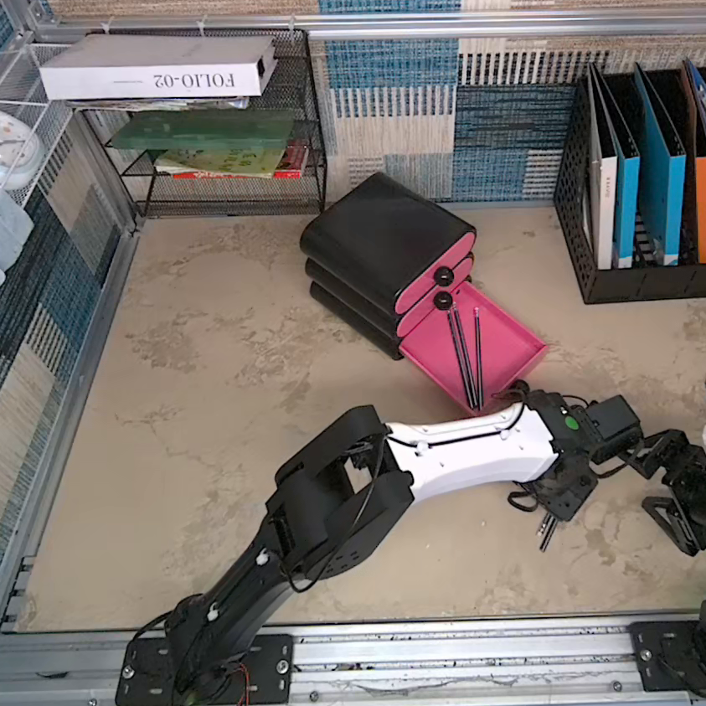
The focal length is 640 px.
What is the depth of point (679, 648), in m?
0.754
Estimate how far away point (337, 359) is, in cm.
102.4
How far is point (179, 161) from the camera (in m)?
1.006
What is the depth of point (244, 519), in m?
0.866
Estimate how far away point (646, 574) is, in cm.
81.9
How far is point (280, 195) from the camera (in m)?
1.252
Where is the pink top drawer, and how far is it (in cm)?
(443, 265), 92.4 cm
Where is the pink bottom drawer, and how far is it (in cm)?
(509, 346), 101.9 cm
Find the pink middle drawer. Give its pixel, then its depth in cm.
(422, 307), 94.8 cm
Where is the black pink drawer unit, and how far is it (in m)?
(404, 285), 0.885 m
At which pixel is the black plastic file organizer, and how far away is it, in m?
(639, 198), 0.920 m
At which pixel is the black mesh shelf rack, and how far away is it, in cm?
(262, 154), 104.3 cm
